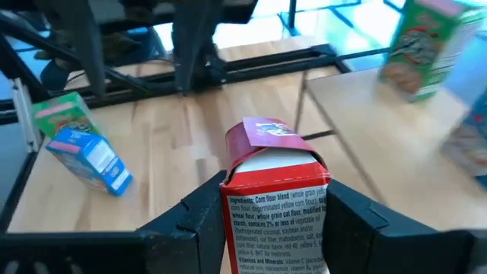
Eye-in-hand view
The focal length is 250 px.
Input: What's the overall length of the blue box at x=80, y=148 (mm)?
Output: Around 138 millimetres, longest side.
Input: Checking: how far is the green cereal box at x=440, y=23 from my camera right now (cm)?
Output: Its depth is about 29 centimetres.
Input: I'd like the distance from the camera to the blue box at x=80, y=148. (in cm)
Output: The camera is 35 centimetres from the blue box at x=80, y=148.
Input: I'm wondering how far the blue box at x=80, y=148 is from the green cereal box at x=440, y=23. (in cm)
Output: My estimate is 49 centimetres.
